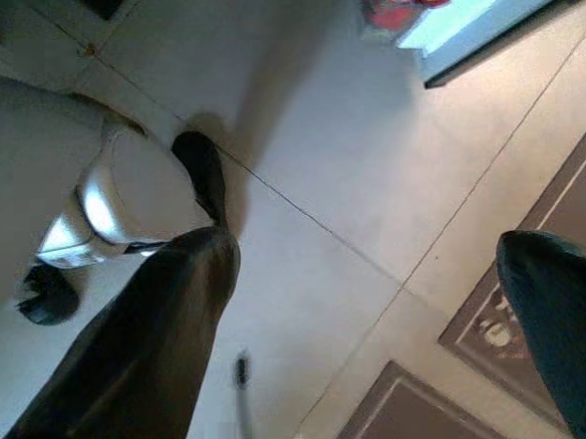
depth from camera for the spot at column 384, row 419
677 millimetres
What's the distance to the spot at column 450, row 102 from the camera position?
611 millimetres
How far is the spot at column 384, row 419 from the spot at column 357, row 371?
95 millimetres
